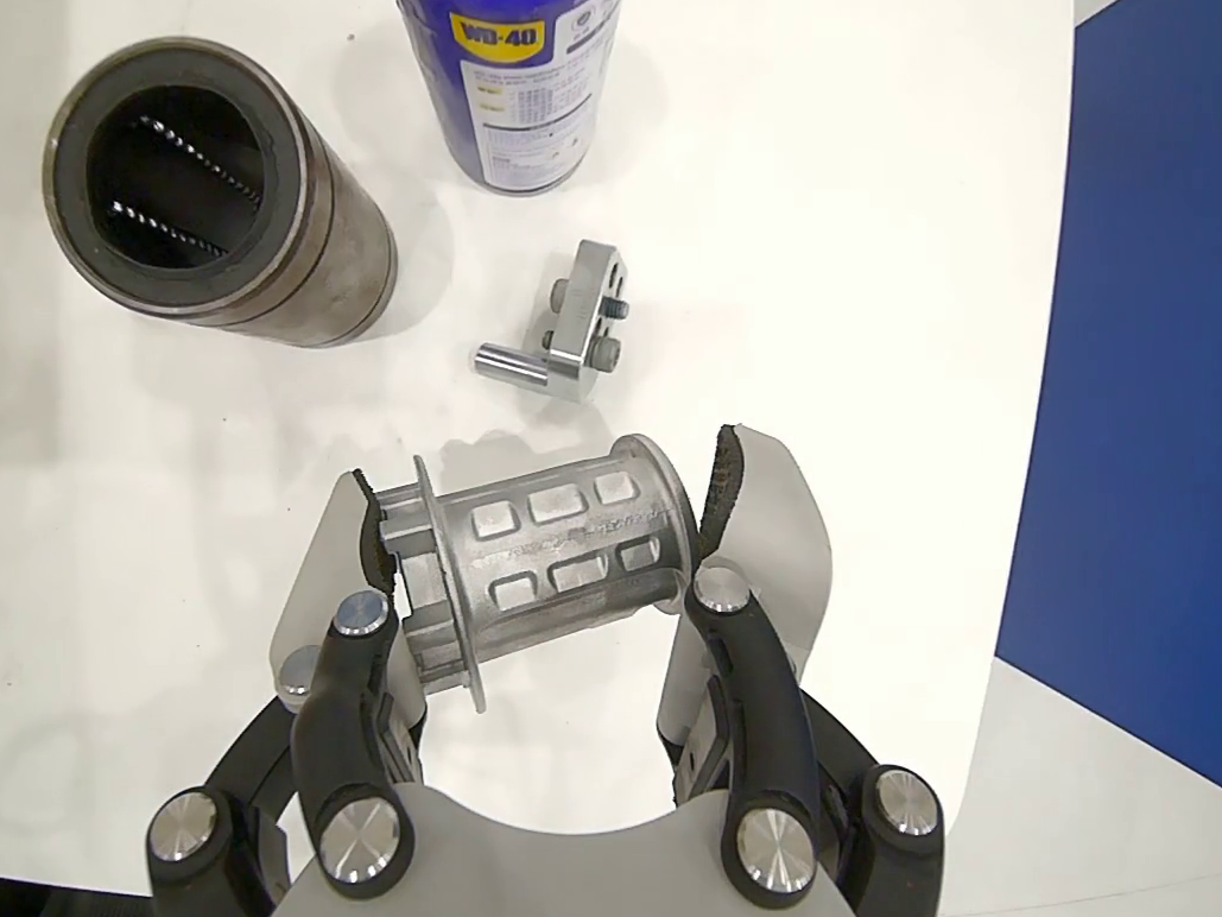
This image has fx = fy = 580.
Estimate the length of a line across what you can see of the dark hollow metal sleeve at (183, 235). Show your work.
Actual size ≈ 4.7 cm
Edges: (108, 296), (314, 131)
Apparent size = √((314 − 108)² + (296 − 131)²) = 264 px
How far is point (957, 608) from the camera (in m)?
0.198
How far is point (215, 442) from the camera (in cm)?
17.3
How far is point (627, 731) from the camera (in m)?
0.193
